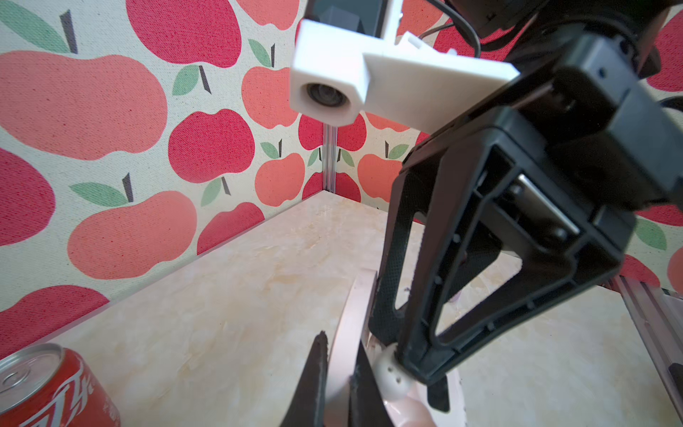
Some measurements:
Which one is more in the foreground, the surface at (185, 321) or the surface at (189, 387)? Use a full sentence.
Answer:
In this photo, of the surface at (185, 321) and the surface at (189, 387), the one closer to the camera is the surface at (189, 387).
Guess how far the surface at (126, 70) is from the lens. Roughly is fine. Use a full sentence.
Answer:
The surface at (126, 70) appears at a camera distance of 362 mm.
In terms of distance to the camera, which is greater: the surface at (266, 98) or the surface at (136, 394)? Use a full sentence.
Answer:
Seen from the camera, of the surface at (266, 98) and the surface at (136, 394) the further one is the surface at (266, 98).
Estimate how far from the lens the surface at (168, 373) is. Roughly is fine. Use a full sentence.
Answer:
By my estimate, the surface at (168, 373) is 298 mm from the camera.
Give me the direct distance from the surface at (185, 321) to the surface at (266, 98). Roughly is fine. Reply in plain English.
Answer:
Straight-line distance, the surface at (185, 321) to the surface at (266, 98): 464 mm.
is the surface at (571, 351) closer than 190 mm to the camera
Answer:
No
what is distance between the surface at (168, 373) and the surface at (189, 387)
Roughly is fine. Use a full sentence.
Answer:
The distance from the surface at (168, 373) to the surface at (189, 387) is 36 mm.
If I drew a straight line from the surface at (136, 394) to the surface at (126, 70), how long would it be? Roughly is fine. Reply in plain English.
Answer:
Straight-line distance, the surface at (136, 394) to the surface at (126, 70): 417 mm.
